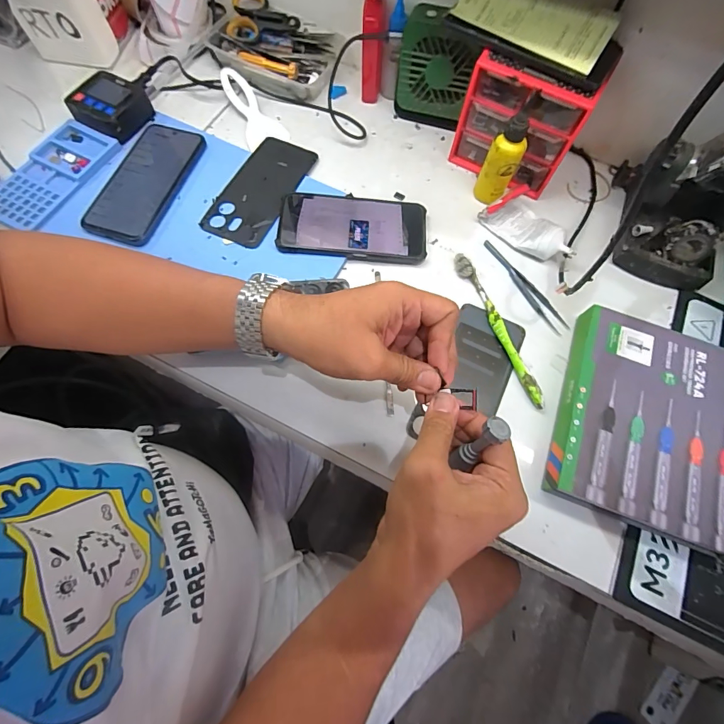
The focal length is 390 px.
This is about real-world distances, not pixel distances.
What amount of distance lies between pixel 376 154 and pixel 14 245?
387 millimetres

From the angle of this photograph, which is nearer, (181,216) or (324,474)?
(181,216)

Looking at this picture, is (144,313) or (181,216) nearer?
(144,313)

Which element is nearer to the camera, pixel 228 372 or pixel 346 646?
pixel 346 646

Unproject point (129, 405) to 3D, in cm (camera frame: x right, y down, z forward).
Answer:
(-26.5, 4.9, 44.5)

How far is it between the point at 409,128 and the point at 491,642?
3.835 ft

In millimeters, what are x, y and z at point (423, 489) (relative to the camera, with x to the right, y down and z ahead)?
(37, 77, 235)

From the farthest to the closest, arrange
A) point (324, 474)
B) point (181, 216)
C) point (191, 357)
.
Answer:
1. point (324, 474)
2. point (181, 216)
3. point (191, 357)

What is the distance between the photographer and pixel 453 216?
468 mm

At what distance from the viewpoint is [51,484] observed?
0.761 ft

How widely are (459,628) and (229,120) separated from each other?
0.71m

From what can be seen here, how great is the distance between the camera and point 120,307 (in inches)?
11.57

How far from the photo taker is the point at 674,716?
980 mm

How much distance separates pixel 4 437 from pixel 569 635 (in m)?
1.25

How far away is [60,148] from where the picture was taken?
0.45m

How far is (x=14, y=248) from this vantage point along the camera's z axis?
28.4 centimetres

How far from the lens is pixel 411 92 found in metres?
0.48

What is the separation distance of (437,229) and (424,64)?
190 mm

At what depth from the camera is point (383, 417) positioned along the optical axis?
380 mm

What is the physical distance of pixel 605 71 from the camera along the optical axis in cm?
37.2

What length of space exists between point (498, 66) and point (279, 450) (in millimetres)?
520

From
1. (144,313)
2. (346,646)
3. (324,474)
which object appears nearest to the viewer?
(346,646)

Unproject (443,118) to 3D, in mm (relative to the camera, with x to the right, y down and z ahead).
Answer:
(105, -314, 503)
